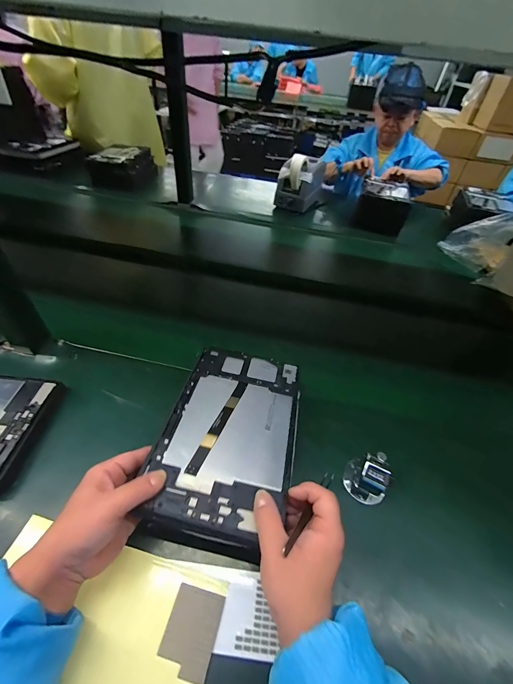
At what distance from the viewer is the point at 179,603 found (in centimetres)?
29.4

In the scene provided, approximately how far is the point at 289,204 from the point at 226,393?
0.798 metres

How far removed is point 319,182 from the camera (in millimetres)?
994

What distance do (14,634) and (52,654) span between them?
1.80 inches

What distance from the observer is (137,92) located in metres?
1.194

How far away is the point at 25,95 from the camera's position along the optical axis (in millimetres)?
1089

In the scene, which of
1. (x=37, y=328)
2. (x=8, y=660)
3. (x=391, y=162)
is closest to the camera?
(x=8, y=660)

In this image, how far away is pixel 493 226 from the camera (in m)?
0.692

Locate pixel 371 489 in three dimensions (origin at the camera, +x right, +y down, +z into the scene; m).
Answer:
(0.139, 0.178, 0.359)

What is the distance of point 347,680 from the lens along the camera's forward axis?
206 millimetres

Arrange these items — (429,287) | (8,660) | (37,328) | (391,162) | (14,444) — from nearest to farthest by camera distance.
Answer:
(8,660) < (14,444) < (37,328) < (429,287) < (391,162)

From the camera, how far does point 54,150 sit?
1064 millimetres

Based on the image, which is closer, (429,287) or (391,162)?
(429,287)

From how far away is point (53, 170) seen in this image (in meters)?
1.079

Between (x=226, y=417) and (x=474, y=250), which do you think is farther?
(x=474, y=250)

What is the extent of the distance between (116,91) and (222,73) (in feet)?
3.960

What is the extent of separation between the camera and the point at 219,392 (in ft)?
1.321

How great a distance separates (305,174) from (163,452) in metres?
0.917

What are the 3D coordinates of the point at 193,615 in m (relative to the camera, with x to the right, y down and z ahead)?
(-0.061, 0.267, 0.290)

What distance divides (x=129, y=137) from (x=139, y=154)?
0.322 meters

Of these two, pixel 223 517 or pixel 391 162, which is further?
pixel 391 162

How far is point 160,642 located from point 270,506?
0.157m

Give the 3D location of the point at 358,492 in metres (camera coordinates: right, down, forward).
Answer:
(0.132, 0.195, 0.386)
